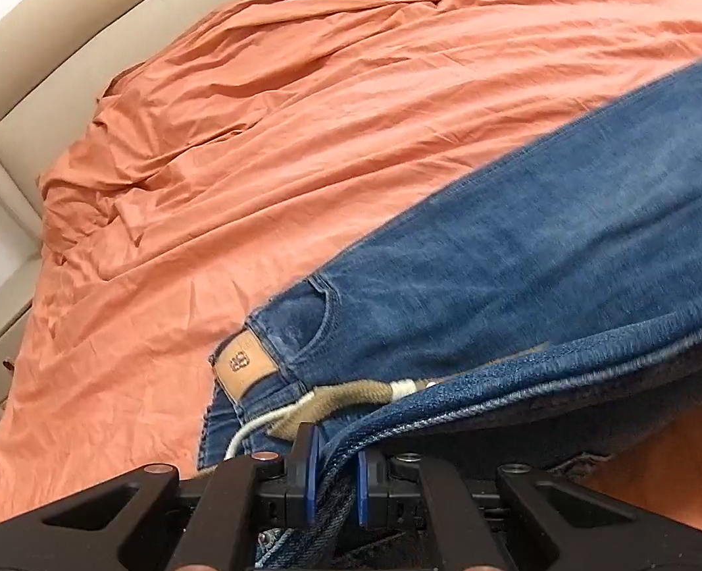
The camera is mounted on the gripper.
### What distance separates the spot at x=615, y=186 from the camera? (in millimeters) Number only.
390

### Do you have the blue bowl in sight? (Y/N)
N

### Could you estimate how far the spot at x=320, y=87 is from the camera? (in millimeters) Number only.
859

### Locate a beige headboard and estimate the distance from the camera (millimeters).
x=30, y=43, 1031 millimeters

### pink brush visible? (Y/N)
N

